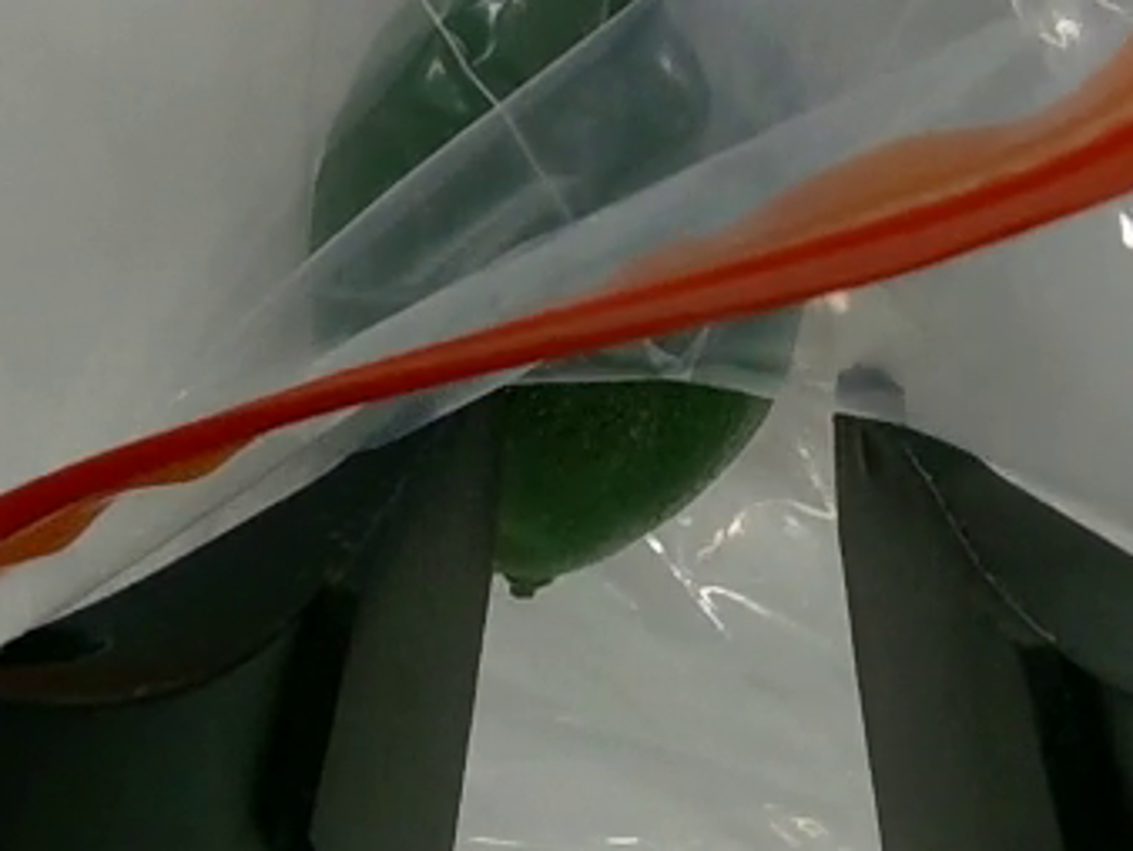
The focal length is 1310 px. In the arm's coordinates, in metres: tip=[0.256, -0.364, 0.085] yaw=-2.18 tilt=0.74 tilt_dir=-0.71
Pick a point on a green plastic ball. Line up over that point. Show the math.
Green plastic ball: pixel (477, 95)
Where the gripper would land: (655, 379)
Gap right in the image ≈ -0.022 m
Gap up in the image ≈ 0.036 m
Image right, in the arm's axes = (cos(yaw), sin(yaw)) = (cos(-2.18), sin(-2.18)) = (-0.572, -0.820)
Image up, in the arm's axes = (-sin(yaw), cos(yaw)) = (0.820, -0.572)
Move = gap right × image right + gap up × image up = -0.022 × (-0.572, -0.820) + 0.036 × (0.820, -0.572) = (0.042, -0.003) m
New position = tip + move = (0.256, -0.364) + (0.042, -0.003) = (0.298, -0.367) m
Distance to move = √(0.042² + (-0.003)²) = 0.042 m
Lined up before moving (within 0.02 m)? 0.042 ≥ 0.02, so no
